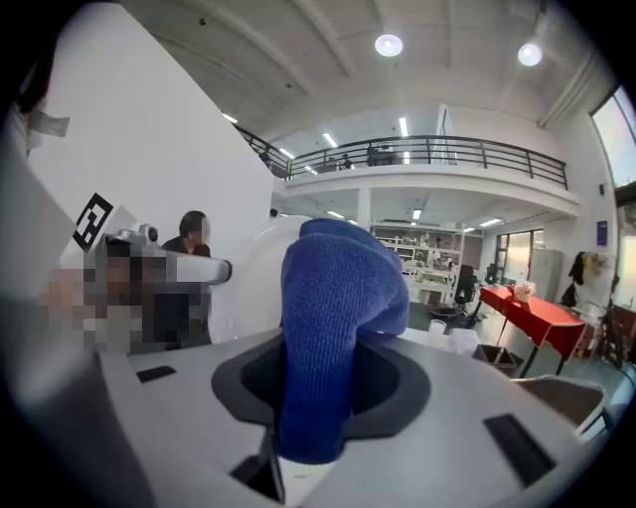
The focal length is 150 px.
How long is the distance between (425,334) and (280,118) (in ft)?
22.46

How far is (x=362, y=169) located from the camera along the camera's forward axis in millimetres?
3106

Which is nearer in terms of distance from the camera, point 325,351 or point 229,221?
point 325,351

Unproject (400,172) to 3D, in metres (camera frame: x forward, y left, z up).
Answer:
(2.690, -1.678, 1.733)

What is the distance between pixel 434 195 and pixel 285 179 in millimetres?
4348

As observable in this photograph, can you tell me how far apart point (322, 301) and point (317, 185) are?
4.20 meters

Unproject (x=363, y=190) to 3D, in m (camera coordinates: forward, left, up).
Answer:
(3.208, -0.970, 1.460)

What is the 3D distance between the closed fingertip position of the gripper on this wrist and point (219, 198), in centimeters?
195.1

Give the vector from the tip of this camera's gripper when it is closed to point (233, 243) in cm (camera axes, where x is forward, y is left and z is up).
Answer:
(163.8, 110.7, 19.4)

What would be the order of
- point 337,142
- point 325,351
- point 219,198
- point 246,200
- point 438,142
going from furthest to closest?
point 337,142
point 438,142
point 246,200
point 219,198
point 325,351

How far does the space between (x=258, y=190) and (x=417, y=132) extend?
6181mm

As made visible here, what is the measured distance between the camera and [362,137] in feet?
17.08

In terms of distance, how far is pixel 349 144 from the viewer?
135.81 inches

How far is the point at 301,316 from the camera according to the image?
78 millimetres

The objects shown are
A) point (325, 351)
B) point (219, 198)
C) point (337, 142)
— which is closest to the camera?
point (325, 351)

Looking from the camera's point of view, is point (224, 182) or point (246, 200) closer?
point (224, 182)

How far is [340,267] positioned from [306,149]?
323.84 inches

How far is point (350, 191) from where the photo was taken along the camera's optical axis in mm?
3611

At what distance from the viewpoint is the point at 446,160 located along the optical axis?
8.391ft

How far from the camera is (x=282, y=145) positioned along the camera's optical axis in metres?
6.08

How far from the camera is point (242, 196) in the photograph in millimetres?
1776

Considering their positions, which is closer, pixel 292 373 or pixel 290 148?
pixel 292 373

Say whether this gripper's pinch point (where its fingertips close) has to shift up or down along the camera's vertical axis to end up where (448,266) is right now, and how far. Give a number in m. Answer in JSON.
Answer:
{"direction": "down", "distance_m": 0.192}

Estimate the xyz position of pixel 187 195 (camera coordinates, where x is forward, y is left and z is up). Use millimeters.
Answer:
(1175, 1363, 602)

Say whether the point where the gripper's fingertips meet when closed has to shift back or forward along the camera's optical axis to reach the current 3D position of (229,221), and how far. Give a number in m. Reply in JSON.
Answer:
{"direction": "forward", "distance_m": 1.553}

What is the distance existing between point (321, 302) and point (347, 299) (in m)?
0.01

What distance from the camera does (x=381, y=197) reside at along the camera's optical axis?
3.81 m
